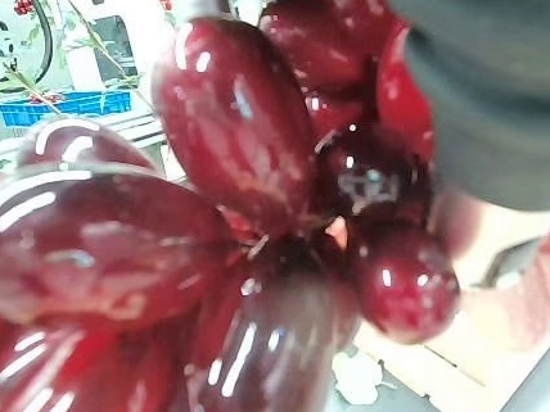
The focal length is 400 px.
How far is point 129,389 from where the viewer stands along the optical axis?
67mm

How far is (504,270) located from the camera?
69mm

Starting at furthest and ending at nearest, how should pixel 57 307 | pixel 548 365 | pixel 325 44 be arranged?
pixel 548 365, pixel 325 44, pixel 57 307

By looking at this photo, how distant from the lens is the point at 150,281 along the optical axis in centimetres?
6.6

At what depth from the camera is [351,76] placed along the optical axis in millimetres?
92

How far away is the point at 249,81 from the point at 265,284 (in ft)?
0.115

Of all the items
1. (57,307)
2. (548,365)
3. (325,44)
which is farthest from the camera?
(548,365)

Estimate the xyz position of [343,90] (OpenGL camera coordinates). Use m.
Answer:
(0.017, 0.028, -0.096)

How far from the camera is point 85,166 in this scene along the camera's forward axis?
2.74 inches

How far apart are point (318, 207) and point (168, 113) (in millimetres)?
33

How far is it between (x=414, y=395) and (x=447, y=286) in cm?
40.7

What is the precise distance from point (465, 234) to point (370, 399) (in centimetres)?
41.7

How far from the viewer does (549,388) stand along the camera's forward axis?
0.387m

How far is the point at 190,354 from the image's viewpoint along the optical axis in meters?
0.071

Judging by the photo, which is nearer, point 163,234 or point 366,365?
point 163,234

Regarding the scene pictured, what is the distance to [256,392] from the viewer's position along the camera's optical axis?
64mm

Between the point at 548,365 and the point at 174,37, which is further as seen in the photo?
the point at 548,365

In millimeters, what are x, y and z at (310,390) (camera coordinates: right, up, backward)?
(6, -31, -67)

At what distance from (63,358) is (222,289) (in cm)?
2.5

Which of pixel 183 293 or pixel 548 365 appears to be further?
pixel 548 365

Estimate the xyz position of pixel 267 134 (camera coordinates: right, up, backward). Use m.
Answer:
(-0.001, 0.013, -0.071)

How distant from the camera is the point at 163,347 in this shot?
0.072 meters

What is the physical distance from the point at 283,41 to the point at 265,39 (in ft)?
0.066
